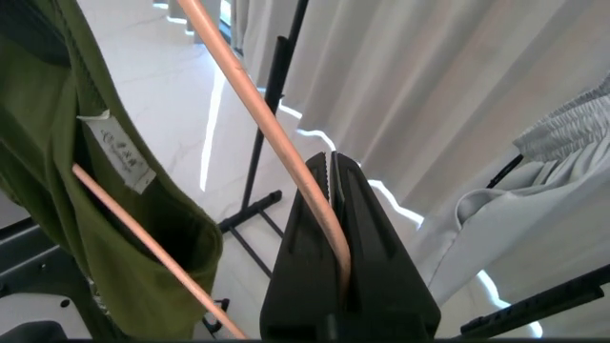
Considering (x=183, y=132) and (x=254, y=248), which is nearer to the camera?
(x=254, y=248)

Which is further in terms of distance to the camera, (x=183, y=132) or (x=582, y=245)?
(x=183, y=132)

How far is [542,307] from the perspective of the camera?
0.581 metres

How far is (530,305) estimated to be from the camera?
1.948ft

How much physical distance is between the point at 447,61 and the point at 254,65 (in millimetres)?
1054

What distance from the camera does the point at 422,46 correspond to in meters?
1.098

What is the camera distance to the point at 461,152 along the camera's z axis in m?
1.159

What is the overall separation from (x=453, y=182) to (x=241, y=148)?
938 mm

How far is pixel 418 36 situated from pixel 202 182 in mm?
1002

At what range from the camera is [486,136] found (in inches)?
42.36

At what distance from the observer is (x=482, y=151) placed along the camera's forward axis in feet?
3.617

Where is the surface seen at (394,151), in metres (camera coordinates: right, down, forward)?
(0.401, -0.088, 1.372)

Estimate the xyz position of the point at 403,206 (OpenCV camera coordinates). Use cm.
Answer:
(47.3, 16.9, 146.0)

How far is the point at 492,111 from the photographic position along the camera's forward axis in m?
1.031

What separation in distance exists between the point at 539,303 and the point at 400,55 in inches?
36.00

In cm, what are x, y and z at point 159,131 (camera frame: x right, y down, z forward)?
(-65.0, -17.5, 137.5)

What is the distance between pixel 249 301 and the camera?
102.5 cm

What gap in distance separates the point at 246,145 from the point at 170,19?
1.163 metres

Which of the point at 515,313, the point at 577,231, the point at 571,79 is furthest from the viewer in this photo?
the point at 577,231

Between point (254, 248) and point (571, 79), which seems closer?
point (571, 79)

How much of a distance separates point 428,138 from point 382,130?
191 mm

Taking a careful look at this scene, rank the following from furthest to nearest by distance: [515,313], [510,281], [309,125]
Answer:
[309,125] > [510,281] > [515,313]

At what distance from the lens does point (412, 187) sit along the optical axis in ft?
4.536
